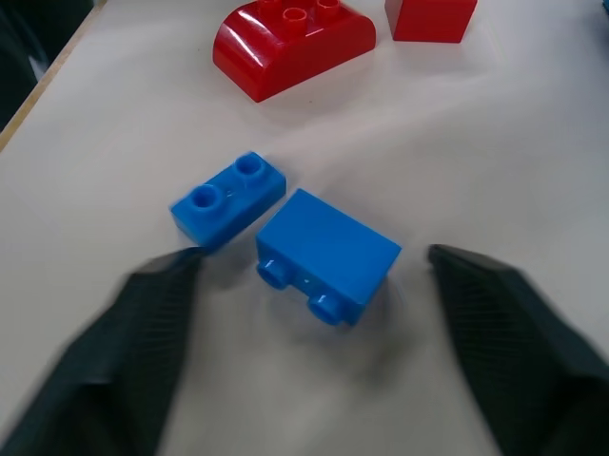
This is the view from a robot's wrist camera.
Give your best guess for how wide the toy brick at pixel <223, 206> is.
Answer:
approximately 1.7 centimeters
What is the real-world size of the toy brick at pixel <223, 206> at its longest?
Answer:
approximately 3.2 centimeters
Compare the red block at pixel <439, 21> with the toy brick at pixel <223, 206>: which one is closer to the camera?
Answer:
the toy brick
